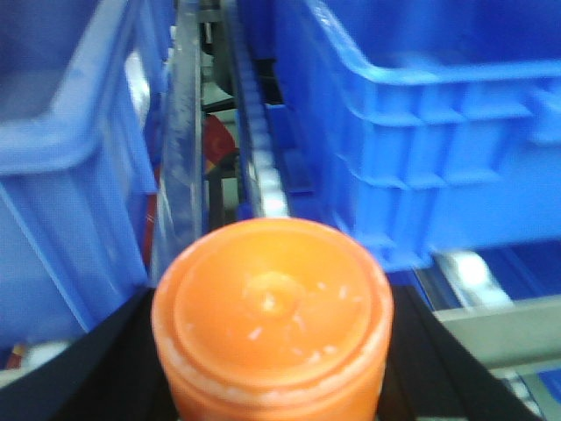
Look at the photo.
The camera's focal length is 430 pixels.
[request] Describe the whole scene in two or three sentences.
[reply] A rounded orange object sits in the foreground at the bottom of the view, with dark shapes on either side of it. Behind it are blue plastic bins to the left and right, with metal rails between and below them.
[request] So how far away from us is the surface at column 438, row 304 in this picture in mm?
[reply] 358 millimetres
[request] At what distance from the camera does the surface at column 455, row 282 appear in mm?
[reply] 354 millimetres
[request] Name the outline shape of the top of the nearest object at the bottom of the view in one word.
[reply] Round
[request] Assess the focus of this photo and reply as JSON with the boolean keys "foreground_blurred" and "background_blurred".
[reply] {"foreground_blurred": true, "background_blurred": true}
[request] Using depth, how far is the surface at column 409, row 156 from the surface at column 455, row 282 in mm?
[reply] 137 millimetres
